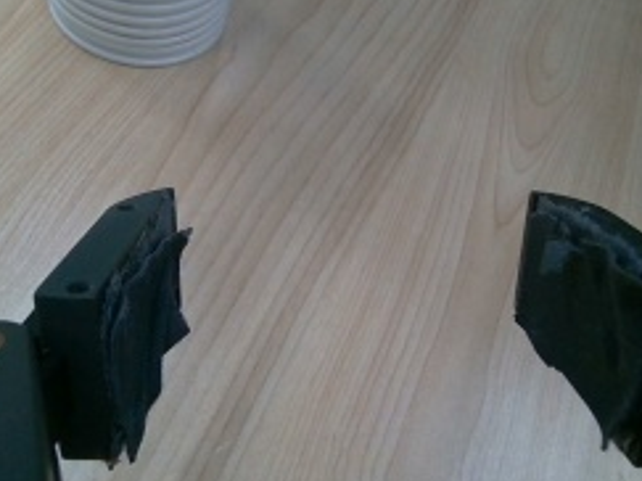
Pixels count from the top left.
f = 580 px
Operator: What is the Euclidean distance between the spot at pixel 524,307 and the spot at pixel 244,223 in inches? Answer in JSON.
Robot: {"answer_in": 4.2}
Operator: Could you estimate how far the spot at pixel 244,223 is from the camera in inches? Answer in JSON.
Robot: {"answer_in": 7.8}
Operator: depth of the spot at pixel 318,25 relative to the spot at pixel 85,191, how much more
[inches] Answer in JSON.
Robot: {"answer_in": 2.6}
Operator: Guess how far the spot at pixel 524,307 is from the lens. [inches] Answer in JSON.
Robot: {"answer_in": 4.6}
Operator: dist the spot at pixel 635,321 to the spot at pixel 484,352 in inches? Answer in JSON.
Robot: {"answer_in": 4.8}
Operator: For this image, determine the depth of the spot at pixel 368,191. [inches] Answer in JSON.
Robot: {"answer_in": 8.6}
